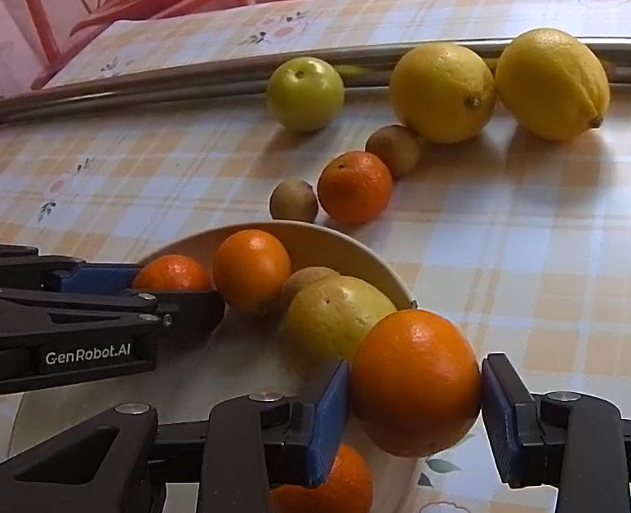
Roughly how far is pixel x=586, y=93 from pixel x=245, y=117 in the actual scene?
(1) 4.7 in
(2) 2.3 in
(3) 1.1 in
(4) 9.5 in
=> (4)
What depth would a depth sensor at the camera report for pixel x=245, y=117?
(1) 80.6 in
(2) 36.8 in
(3) 16.8 in
=> (3)
Between pixel x=102, y=457 and pixel x=329, y=481, which is nearer the lens?
(1) pixel x=329, y=481
(2) pixel x=102, y=457
=> (2)
how far apart pixel x=341, y=129 and pixel x=68, y=140
(1) 95.5 in
(2) 46.2 in
(3) 22.4 in
(4) 10.8 in
=> (4)
Estimate the true distance between pixel x=329, y=481 and pixel x=102, y=457.
(1) 4.5 in
(2) 7.8 in
(3) 2.6 in
(4) 13.6 in
=> (1)
Find the depth of pixel x=191, y=295.
(1) 7.0 in
(2) 10.2 in
(3) 15.0 in
=> (2)
